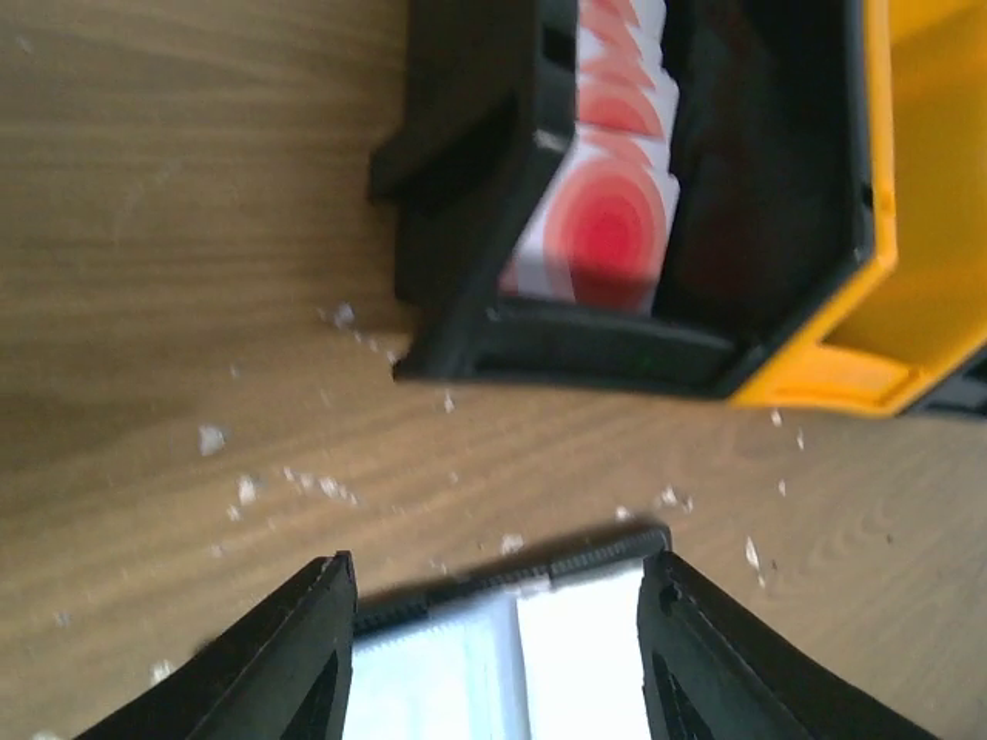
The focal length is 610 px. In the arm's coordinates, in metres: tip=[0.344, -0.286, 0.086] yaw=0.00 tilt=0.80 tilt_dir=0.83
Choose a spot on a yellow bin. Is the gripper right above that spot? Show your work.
Yellow bin: at (906, 319)
Where the gripper would land: (331, 537)
Gap right in the image ≈ 0.234 m
Gap up in the image ≈ 0.073 m
Image right, in the arm's axes = (cos(yaw), sin(yaw)) = (cos(0.00), sin(0.00)) = (1.000, 0.000)
Image up, in the arm's axes = (-sin(yaw), cos(yaw)) = (0.000, 1.000)
Move = gap right × image right + gap up × image up = 0.234 × (1.000, 0.000) + 0.073 × (0.000, 1.000) = (0.234, 0.073) m
Goal = tip + move = (0.344, -0.286) + (0.234, 0.073) = (0.578, -0.213) m
Length of the move = √(0.234² + 0.073²) = 0.245 m
Lined up (within 0.02 m)? 0.245 ≥ 0.02, so no
